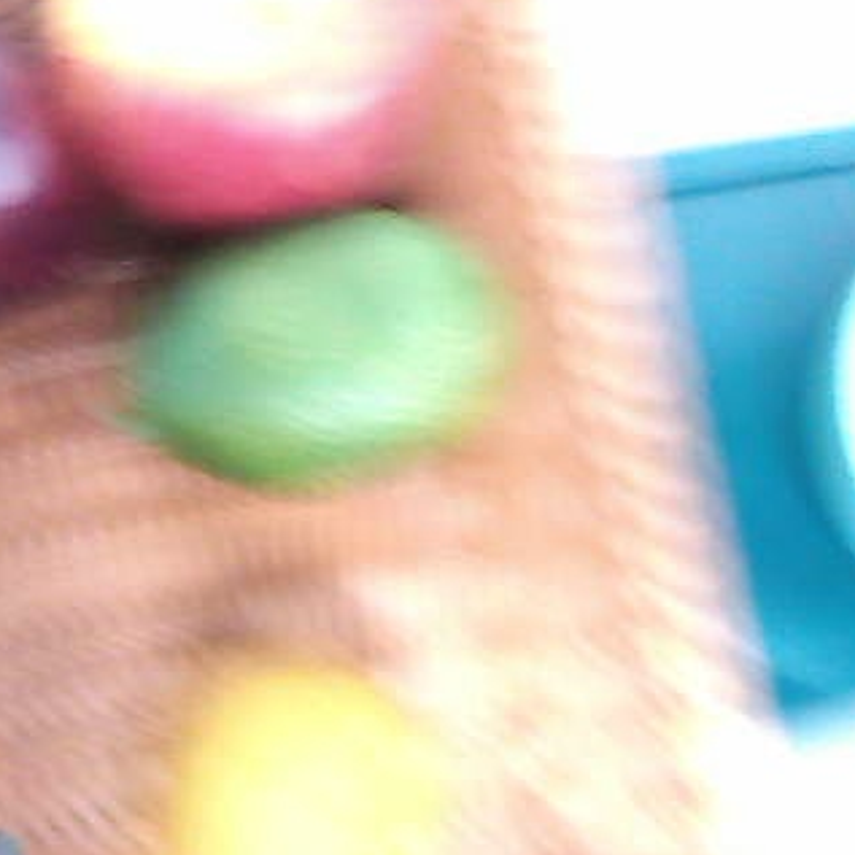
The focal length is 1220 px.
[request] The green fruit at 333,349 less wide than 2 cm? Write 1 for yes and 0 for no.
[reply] 0
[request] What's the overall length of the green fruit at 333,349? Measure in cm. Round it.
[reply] I'd put the green fruit at 333,349 at 9 cm.
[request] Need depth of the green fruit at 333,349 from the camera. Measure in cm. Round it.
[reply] Maybe 26 cm.
